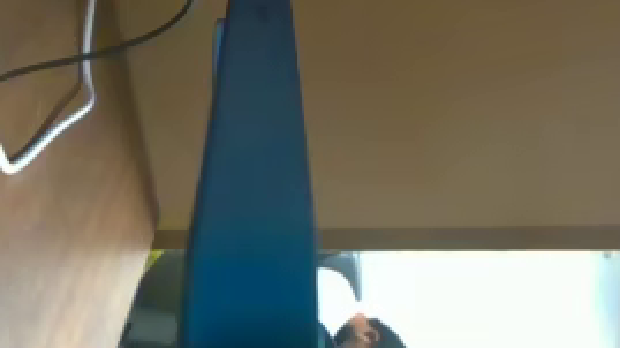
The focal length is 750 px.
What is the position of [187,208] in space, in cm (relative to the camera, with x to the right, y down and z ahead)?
(-17.0, 4.6, 103.8)

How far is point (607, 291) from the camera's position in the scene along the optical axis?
3.279 m

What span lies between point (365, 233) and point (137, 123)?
0.338 m

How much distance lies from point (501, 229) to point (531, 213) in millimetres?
44

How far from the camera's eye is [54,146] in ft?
2.270

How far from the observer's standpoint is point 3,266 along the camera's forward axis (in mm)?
589

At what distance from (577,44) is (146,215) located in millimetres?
576

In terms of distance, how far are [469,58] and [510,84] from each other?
0.062 metres

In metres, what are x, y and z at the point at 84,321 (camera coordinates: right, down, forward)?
(-0.226, 0.146, 0.752)

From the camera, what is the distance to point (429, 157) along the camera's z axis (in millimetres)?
969

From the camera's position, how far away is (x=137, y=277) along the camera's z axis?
929 mm

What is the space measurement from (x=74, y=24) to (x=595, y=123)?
0.628 m

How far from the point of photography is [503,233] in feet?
3.353

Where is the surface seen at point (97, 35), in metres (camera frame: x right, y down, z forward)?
(-0.236, -0.153, 0.808)

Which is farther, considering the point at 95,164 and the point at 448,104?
the point at 448,104

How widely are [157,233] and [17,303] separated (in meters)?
0.432

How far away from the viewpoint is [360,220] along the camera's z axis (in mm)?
1025

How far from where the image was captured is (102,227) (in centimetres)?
81.4

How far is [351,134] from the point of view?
0.955 m
